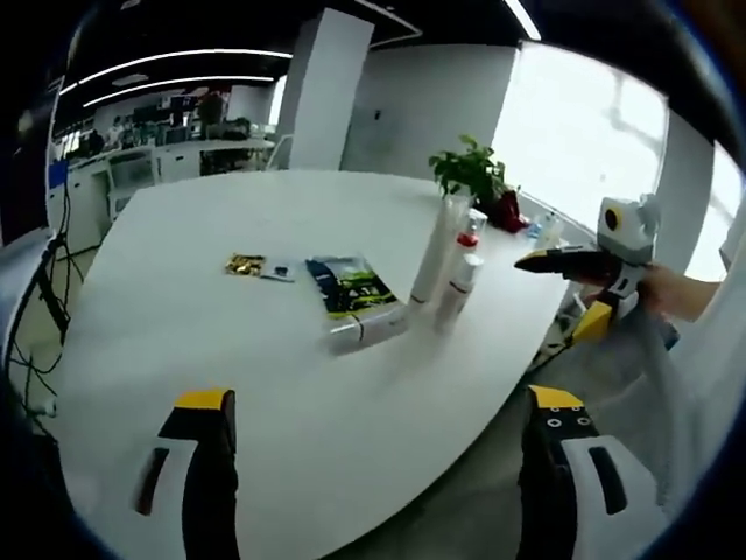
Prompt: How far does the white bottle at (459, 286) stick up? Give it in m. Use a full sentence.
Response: In this pose, the height of the white bottle at (459, 286) is 0.122 metres.

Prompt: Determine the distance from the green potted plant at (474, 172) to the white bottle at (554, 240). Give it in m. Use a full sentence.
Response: As the crow flies, the green potted plant at (474, 172) to the white bottle at (554, 240) is 0.588 metres.

